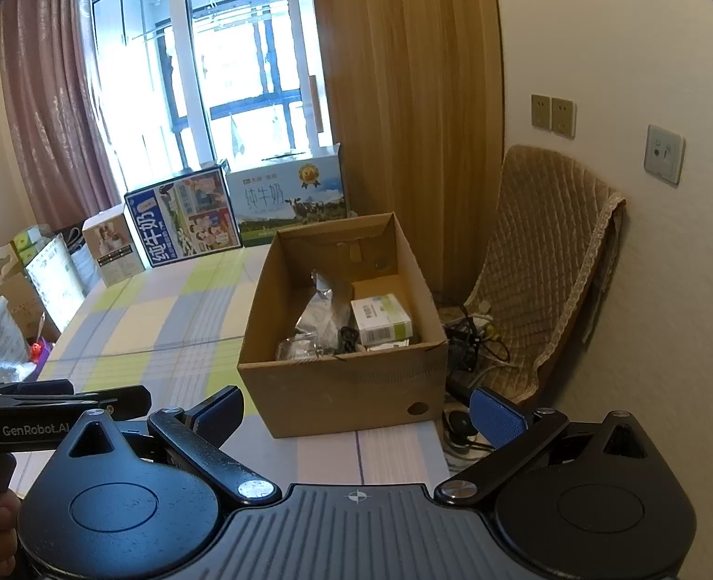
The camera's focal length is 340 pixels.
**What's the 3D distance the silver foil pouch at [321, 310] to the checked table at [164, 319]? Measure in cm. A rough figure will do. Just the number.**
37

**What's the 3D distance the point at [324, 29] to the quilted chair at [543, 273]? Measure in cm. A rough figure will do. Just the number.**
79

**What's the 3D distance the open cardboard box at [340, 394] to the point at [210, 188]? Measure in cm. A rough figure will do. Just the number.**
63

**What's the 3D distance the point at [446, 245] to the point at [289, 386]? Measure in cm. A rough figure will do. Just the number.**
85

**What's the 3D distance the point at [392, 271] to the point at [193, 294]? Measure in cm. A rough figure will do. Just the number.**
43

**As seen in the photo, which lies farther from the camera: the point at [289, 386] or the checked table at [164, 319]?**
checked table at [164, 319]

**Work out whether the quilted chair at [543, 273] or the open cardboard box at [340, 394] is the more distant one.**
quilted chair

